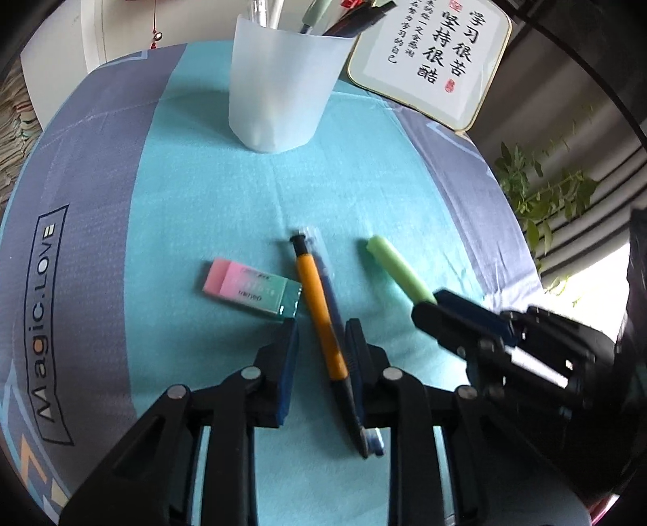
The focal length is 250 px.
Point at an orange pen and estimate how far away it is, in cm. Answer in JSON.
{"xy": [319, 299], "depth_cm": 12.8}
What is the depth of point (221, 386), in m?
0.070
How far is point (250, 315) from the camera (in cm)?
12.2
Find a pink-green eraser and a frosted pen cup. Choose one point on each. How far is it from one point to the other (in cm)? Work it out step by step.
Pink-green eraser: pixel (251, 291), depth ≈ 11.8 cm
Frosted pen cup: pixel (279, 84), depth ≈ 11.8 cm
Difference across the image ≈ 12.1 cm
Depth difference = 11.8 - 11.8 = 0.0 cm
Distance = √(difference across the image² + depth difference²) = √(12.1² + 0.0²) = 12.1 cm
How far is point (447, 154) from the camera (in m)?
0.247
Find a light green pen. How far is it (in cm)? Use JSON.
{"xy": [398, 268], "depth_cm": 14.2}
